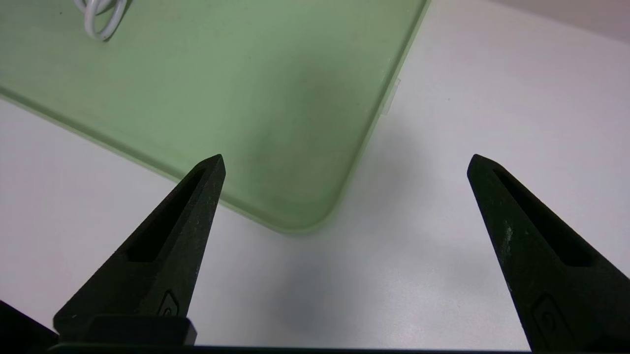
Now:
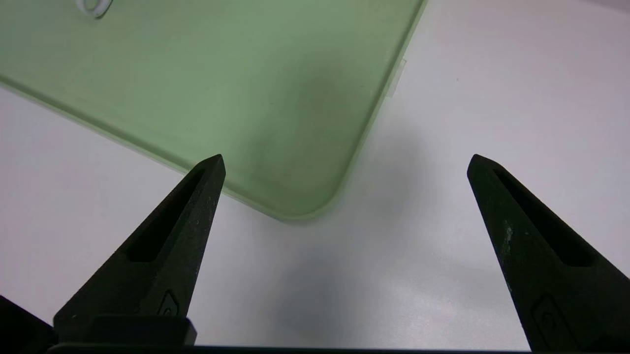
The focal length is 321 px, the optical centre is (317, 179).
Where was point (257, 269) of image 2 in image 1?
[256, 279]
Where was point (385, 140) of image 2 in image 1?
[383, 153]
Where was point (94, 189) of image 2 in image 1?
[94, 197]
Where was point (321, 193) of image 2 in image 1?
[319, 205]
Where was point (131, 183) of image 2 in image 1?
[131, 192]
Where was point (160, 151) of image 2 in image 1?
[160, 161]
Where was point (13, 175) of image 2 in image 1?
[13, 183]
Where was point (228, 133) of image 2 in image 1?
[228, 145]
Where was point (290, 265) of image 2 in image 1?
[288, 276]
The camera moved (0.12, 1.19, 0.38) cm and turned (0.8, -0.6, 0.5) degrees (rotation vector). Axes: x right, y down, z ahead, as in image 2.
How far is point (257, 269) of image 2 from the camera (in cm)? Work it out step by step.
Same point in image 1: (256, 279)
Lens distortion: small
Without the rotation = (256, 279) rotated by (-0.8, 0.6, -0.5) degrees = (260, 284)
Disparity in y = 284 − 269 = 15 px
Pixels from centre = 284 − 179 = 105 px
Depth = (focal length × move down − pixels from centre × move ahead) / disparity = (321 × 1.19 − 105 × 0.38) / 15 = (381.99 − 39.9) / 15 = 342.09 / 15 = 22.8 cm
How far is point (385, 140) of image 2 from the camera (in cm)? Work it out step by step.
Same point in image 1: (383, 153)
Lens distortion: small
Without the rotation = (383, 153) rotated by (-0.8, 0.6, -0.5) degrees = (386, 157)
Disparity in y = 157 − 140 = 17 px
Pixels from centre = 157 − 179 = -22 px
Depth = (focal length × move down − pixels from centre × move ahead) / disparity = (321 × 1.19 − (-22) × 0.38) / 17 = (381.99 − (-8.36)) / 17 = 390.35 / 17 = 23.0 cm
